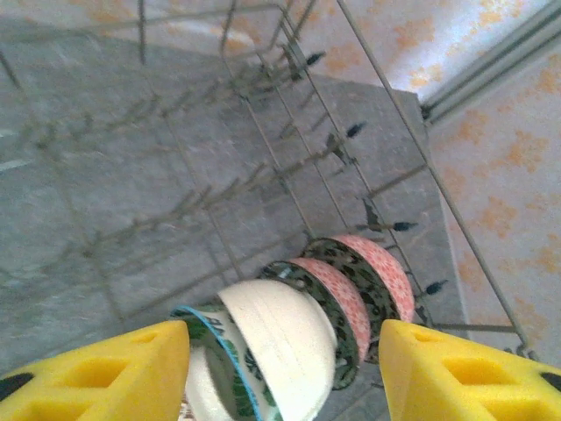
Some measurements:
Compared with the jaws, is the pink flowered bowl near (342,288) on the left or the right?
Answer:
I'm going with right.
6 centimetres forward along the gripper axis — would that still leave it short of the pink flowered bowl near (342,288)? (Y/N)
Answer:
Y
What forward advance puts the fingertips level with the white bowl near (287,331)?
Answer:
9.7 centimetres ahead.
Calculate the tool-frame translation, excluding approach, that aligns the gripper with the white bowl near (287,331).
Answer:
The alignment correction needed for the white bowl near (287,331) in the gripper frame is 0.2 centimetres to the right and 9.7 centimetres down.
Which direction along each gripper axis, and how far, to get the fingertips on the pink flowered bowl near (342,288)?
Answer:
It's 4.4 centimetres to the right, 9.8 centimetres down and 14.0 centimetres forward in the gripper's frame.
